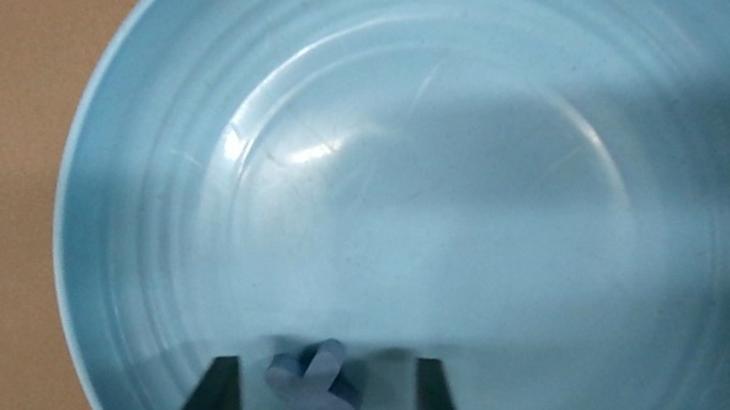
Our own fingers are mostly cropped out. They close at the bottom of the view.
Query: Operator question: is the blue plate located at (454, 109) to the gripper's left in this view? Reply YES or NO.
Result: NO
